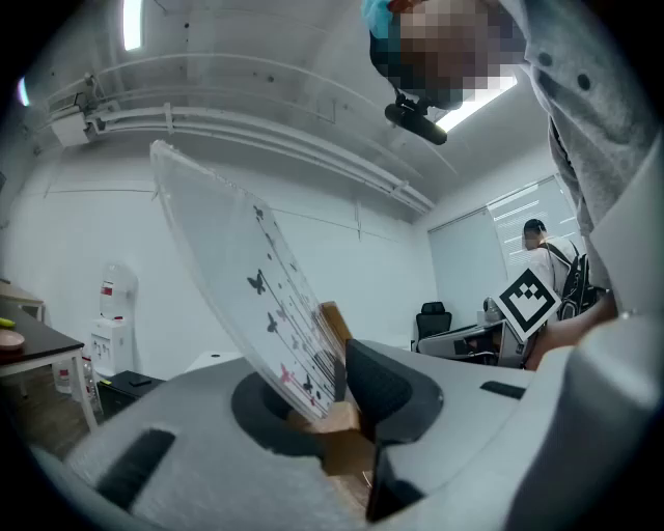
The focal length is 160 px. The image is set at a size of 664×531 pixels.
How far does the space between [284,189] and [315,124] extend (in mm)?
1251

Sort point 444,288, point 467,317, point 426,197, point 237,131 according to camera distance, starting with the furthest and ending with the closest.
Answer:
point 426,197
point 444,288
point 467,317
point 237,131

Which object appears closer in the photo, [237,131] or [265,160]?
[237,131]

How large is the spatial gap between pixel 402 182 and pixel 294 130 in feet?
5.204

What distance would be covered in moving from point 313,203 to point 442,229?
2139 mm

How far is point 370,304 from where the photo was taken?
6.378 ft

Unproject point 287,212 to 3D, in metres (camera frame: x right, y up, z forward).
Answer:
(-0.521, 0.613, 1.779)

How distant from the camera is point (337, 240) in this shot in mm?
1991

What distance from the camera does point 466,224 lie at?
6.284ft

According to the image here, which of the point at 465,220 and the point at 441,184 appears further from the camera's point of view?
the point at 441,184

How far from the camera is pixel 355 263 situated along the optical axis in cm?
200.9

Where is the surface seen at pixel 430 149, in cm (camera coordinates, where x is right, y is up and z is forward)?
(185.7, 215.4, 229.0)

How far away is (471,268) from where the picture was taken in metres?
1.799

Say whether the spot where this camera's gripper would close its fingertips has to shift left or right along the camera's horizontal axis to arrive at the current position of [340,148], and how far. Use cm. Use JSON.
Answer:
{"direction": "right", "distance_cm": 9.7}

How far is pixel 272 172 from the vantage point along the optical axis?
183.5 centimetres

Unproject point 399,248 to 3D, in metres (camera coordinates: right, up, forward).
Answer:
(1.164, 0.259, 2.544)

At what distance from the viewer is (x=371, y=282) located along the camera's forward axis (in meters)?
2.049

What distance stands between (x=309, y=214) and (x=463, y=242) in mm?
2283

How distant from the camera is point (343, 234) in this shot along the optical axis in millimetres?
2061

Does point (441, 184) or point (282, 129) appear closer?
point (282, 129)

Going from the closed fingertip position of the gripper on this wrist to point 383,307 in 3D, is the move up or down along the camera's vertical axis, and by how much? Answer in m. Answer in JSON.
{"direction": "down", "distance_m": 0.545}

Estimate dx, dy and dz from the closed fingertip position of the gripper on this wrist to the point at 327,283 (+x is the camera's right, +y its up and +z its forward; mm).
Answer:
(-57, -174, 1641)

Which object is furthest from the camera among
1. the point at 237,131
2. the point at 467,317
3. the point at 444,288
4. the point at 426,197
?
the point at 426,197

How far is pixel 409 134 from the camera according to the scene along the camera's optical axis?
2070 millimetres

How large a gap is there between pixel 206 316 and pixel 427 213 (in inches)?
139.08

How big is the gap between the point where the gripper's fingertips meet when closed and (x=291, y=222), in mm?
1793

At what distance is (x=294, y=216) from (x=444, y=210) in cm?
247.9
